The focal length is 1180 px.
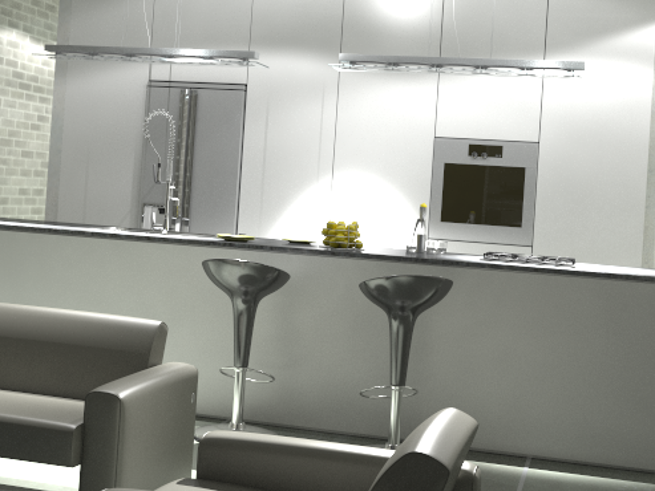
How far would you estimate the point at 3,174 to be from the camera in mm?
9577

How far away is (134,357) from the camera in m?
4.80

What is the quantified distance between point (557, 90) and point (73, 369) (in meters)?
4.31

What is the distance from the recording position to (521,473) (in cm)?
581

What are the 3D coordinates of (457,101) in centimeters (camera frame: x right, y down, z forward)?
(89, -99, 807)

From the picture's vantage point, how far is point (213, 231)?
845cm

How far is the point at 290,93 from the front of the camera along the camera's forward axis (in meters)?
8.34

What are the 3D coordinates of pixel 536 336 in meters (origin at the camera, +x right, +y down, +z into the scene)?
(1.06, 0.46, 6.12)

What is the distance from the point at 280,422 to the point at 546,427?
1.40m

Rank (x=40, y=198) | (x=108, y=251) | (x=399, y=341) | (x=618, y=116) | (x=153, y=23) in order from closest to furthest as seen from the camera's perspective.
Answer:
(x=399, y=341), (x=108, y=251), (x=618, y=116), (x=153, y=23), (x=40, y=198)

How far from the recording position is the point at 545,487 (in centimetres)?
555

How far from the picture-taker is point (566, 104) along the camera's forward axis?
791 cm

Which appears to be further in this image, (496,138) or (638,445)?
(496,138)

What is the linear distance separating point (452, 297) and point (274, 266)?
3.20 ft

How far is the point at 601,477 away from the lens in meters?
5.86

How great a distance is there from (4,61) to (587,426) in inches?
229

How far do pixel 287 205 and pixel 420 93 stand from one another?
1221 millimetres

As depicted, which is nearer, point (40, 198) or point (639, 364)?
point (639, 364)

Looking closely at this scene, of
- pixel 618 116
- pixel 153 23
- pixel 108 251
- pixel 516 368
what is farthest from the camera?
pixel 153 23

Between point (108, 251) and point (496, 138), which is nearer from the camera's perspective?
point (108, 251)

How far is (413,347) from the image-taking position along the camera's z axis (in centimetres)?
627

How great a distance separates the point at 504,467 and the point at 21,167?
17.2 ft

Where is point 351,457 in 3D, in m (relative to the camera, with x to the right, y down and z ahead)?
(0.07, 0.61, 3.46)
